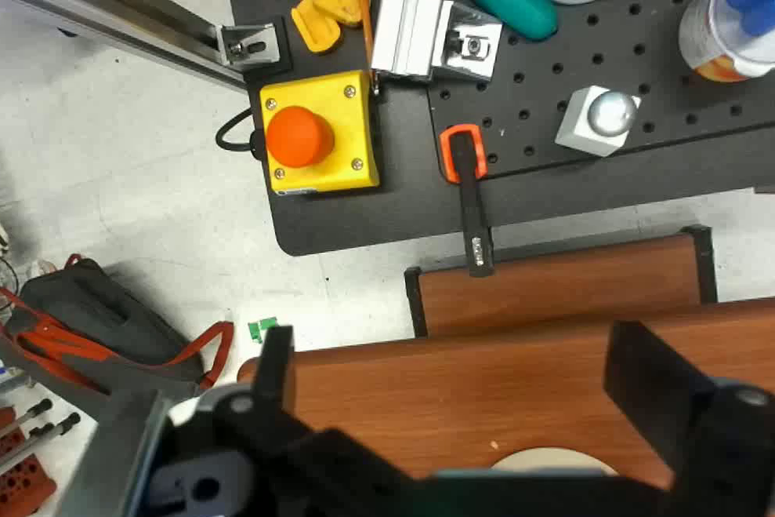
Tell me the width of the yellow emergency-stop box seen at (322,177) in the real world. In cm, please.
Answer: 7.5 centimeters.
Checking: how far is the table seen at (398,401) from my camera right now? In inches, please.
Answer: 17.0 inches.
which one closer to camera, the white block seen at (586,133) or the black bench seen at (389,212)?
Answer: The white block.
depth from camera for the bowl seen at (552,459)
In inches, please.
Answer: 15.9 inches.
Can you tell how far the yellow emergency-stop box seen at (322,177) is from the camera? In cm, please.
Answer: 42.1 centimeters.
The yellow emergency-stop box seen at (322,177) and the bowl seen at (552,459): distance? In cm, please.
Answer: 26.0 centimeters.
